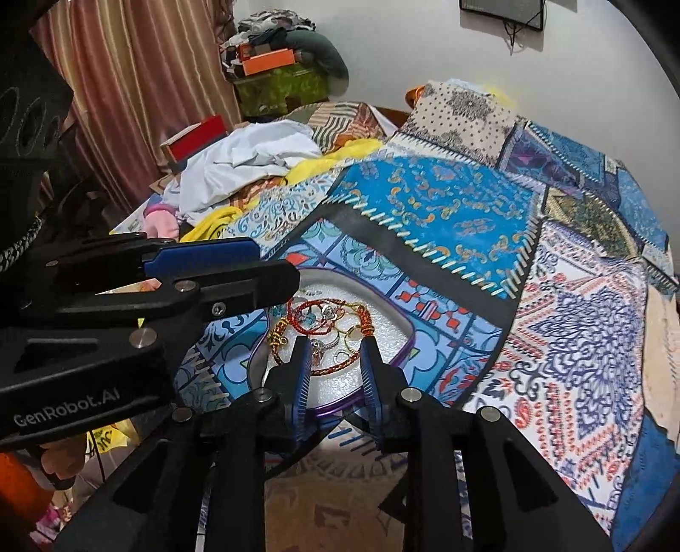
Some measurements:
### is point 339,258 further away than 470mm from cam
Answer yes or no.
No

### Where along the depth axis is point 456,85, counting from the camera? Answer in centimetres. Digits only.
43.9

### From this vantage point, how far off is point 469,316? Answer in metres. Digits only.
0.181

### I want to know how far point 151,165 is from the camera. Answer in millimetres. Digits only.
1204

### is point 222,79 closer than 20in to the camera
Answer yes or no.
No

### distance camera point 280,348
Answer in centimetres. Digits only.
15.6

